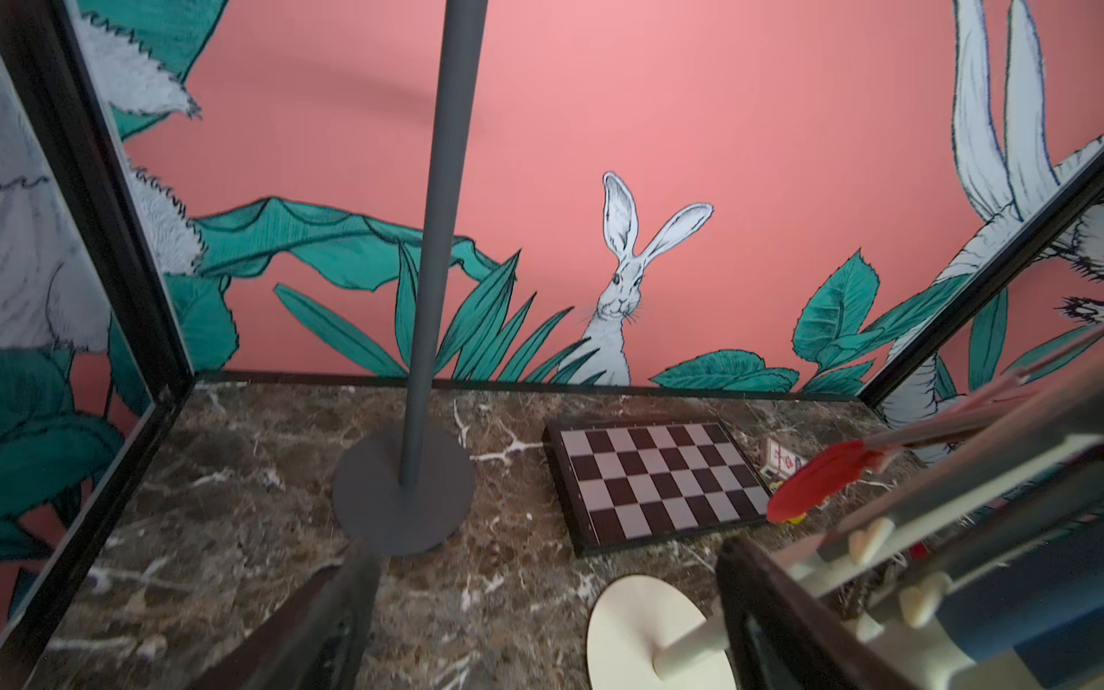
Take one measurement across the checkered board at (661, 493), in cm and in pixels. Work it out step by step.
True span ≈ 14.3 cm
Edges: (648, 422), (670, 538)
Apparent span = √((670 - 648)² + (538 - 422)²) = 118 px
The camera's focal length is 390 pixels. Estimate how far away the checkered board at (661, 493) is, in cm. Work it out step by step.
Depth = focal length · true span / apparent span = 390 · 14.3 / 118 = 47.3 cm
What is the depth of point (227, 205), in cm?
36.8
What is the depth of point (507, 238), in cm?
45.7
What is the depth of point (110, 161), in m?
0.318
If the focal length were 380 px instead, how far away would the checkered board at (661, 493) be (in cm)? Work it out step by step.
Depth = focal length · true span / apparent span = 380 · 14.3 / 118 = 46.1 cm
